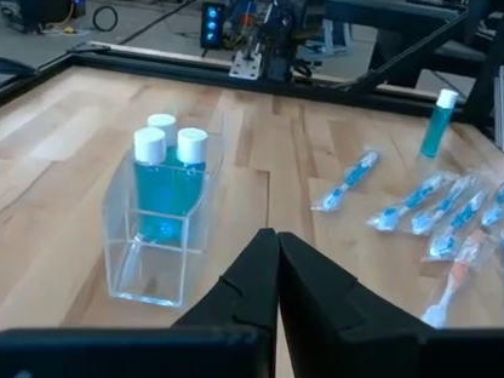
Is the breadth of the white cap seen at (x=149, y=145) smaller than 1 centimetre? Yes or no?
No.

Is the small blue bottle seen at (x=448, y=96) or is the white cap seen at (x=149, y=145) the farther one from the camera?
small blue bottle

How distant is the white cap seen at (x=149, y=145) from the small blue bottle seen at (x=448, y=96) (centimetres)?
39.8

